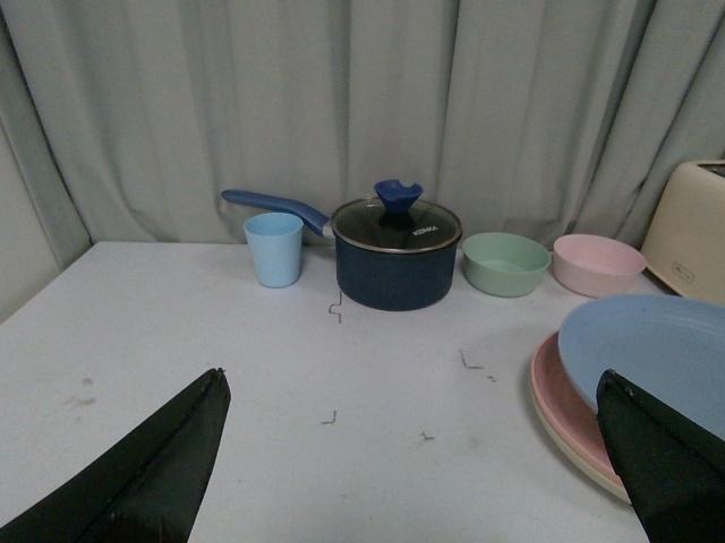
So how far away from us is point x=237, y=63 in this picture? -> 54.9 centimeters
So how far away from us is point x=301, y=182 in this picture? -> 64.6 centimeters
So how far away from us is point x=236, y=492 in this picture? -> 35.8 centimeters
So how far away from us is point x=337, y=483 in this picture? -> 36.5 centimeters
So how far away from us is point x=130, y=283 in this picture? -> 62.1 centimeters
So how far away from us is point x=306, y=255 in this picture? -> 70.0 centimeters
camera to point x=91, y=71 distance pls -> 56.1 centimeters
